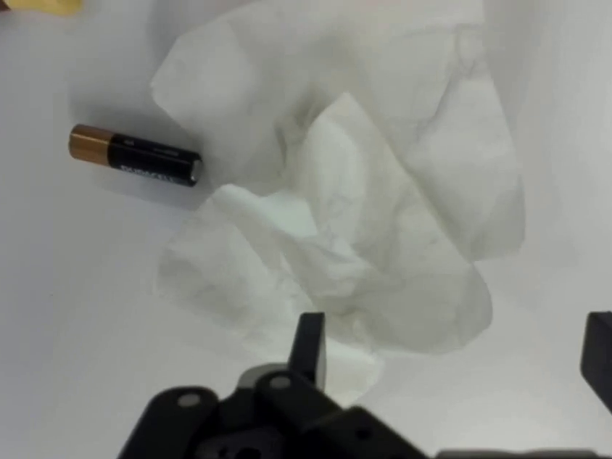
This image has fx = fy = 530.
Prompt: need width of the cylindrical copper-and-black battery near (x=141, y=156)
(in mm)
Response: 13 millimetres

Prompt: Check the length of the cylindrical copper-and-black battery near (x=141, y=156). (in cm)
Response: 4.9 centimetres

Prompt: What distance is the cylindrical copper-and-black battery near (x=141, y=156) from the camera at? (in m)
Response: 0.200 metres

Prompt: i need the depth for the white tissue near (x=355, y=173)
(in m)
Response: 0.182 metres

